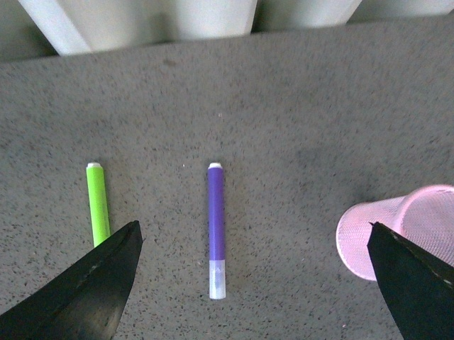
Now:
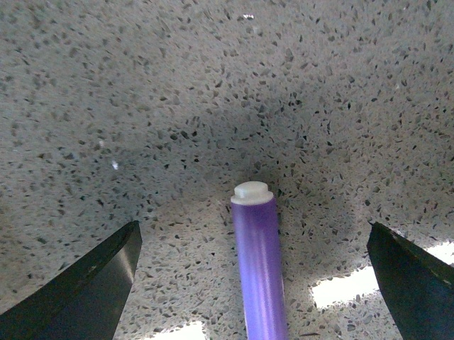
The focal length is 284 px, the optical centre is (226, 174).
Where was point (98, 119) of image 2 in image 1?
[167, 138]
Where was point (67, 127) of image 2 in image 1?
[156, 140]
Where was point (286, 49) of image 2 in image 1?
[230, 125]
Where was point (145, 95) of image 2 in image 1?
[183, 133]
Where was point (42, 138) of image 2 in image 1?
[147, 142]
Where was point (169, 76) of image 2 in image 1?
[192, 129]
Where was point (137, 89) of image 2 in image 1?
[181, 131]
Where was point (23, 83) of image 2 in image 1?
[144, 125]
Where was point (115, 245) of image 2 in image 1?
on the gripper
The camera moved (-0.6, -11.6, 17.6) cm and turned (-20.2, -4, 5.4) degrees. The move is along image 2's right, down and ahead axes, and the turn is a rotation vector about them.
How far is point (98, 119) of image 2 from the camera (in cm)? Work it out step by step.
In image 1: (167, 138)
Lens distortion: small
Corrected for the turn = (167, 138) rotated by (20.2, 4, -5.4) degrees = (174, 34)
Parallax in y = 34 - 119 = -85 px
Pixels from centre = 34 - 174 = -140 px
Depth = (focal length * move down - pixels from centre * move ahead) / parallax = (284 * (-11.6) - (-140) * 17.6) / (-85) = (-3294.4 - (-2464)) / (-85) = -830.4 / (-85) = 9.8 cm
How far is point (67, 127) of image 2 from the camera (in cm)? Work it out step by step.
In image 1: (156, 140)
Lens distortion: small
Corrected for the turn = (156, 140) rotated by (20.2, 4, -5.4) degrees = (162, 38)
Parallax in x = 162 - 67 = 95 px
Pixels from centre = 162 - 226 = -64 px
Depth = (focal length * move right - pixels from centre * move ahead) / parallax = (284 * (-0.6) - (-64) * 17.6) / 95 = (-170.4 - (-1126.4)) / 95 = 956 / 95 = 10.1 cm
